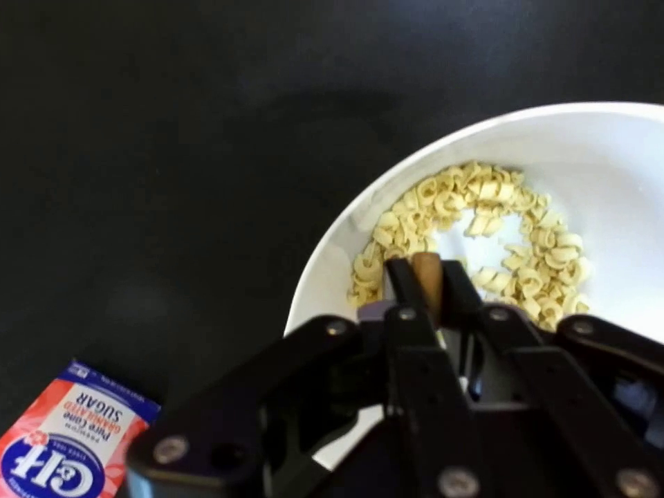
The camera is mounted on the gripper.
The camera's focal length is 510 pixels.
<question>Depth to the point at [79, 95], please.
A: 40 cm B: 26 cm</question>
<answer>A</answer>
<question>Quick check: how far is the point at [160, 117] from the point at [515, 444]?
A: 22 cm B: 38 cm</question>
<answer>B</answer>
<question>Give the depth of the point at [555, 343] relative to the camera.
A: 7 cm B: 4 cm C: 12 cm</question>
<answer>C</answer>
